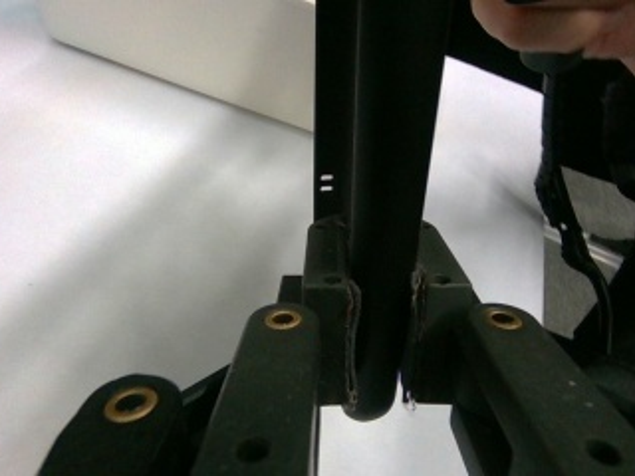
Operator: In the actual world, the spot at pixel 209,244 is how far from the spot at pixel 122,381? I need it in m. A rough figure will do. Return JSON.
Robot: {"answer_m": 0.18}
Operator: Tell me whether the spot at pixel 56,270 is closer to the camera than the spot at pixel 534,38. Return JSON.
Robot: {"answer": false}
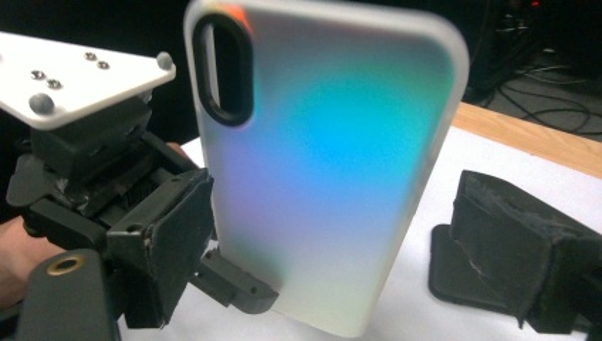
Operator: In the actual world, the spot at pixel 226,198 is how far from the spot at pixel 358,159? I need it in m. A rough figure will do. Return JSON.
Robot: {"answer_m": 0.06}
Operator: Tell me whether the spot at pixel 358,159 is closer to the camera than the spot at pixel 114,186. Return JSON.
Robot: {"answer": true}
